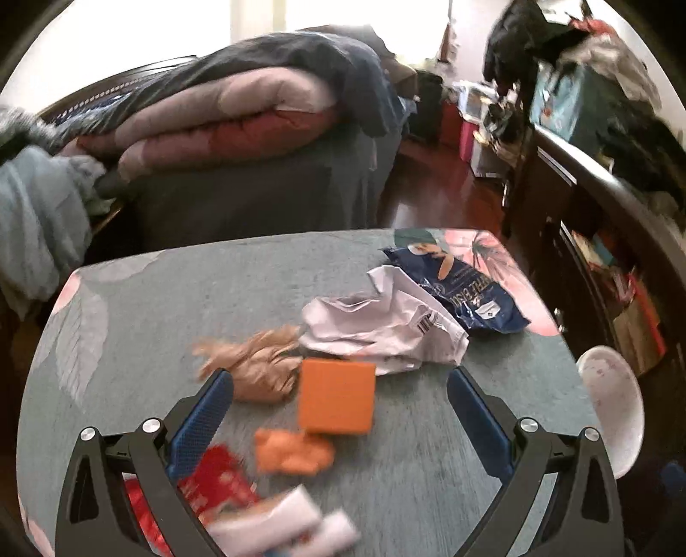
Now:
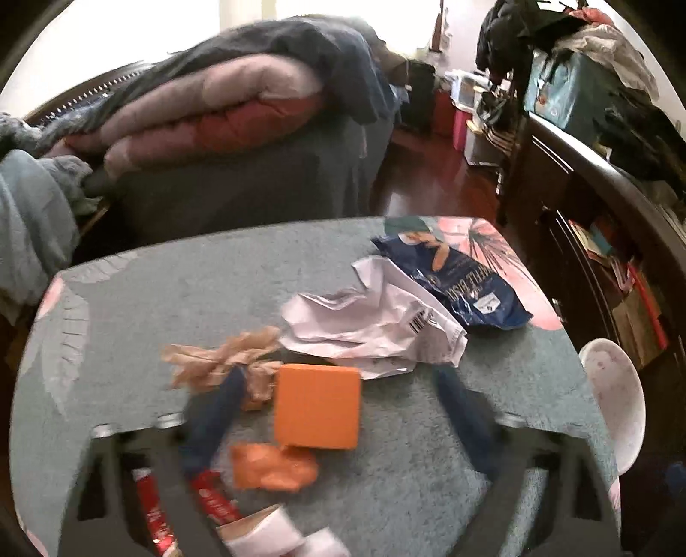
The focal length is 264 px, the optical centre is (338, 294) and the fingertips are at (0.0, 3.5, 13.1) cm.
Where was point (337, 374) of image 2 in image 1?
[355, 369]
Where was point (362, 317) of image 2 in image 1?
[374, 319]
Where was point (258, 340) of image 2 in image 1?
[280, 338]
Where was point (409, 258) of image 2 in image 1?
[417, 267]
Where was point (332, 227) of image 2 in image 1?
[346, 237]
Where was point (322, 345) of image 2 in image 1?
[338, 344]
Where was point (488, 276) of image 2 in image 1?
[489, 285]
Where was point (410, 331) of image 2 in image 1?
[418, 332]
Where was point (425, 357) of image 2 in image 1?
[431, 357]
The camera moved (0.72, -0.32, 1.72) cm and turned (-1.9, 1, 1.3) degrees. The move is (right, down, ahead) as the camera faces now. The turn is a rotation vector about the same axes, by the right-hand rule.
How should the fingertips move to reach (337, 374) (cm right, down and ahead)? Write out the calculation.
Same point in image 1: (355, 369)
Lens distortion: small
Corrected for the turn = (355, 369) rotated by (1.9, -1, -1.3) degrees = (352, 359)
Disparity in x = 352 − 337 = 15 px
Pixels from centre = 352 − 338 = 14 px
Depth = (focal length × move right − pixels from centre × move ahead) / disparity = (264 × 0.72 − 14 × 1.72) / 15 = (190.08 − 24.08) / 15 = 166 / 15 = 11.1 cm
Right of the camera = (x − centre x) × depth / focal length = (337 − 338) × 11.1 / 264 = 0.0 cm
Down from the camera = (y − centre y) × depth / focal length = (374 − 294) × 11.1 / 264 = 3.4 cm
From the fingertips = (right, down, depth) − fingertips = (0.0, 3.4, 11.1) − (0.0, 3.5, 13.1) = (0.0, -0.1, -2.0) cm
Between the fingers? yes
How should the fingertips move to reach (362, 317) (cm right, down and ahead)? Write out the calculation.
Same point in image 1: (374, 319)
Lens distortion: small
Corrected for the turn = (374, 319) rotated by (1.9, -1, -1.3) degrees = (370, 309)
Disparity in x = 370 − 362 = 8 px, too small to triangulate
Depth by eye ≈ 14.9 cm
Right of the camera = (x − centre x) × depth / focal length = (362 − 338) × 14.9 / 264 = 1.4 cm
Down from the camera = (y − centre y) × depth / focal length = (317 − 294) × 14.9 / 264 = 1.3 cm
From the fingertips = (right, down, depth) − fingertips = (1.4, 1.3, 14.9) − (0.0, 3.5, 13.1) = (1.4, -2.2, 1.8) cm
Between the fingers? no
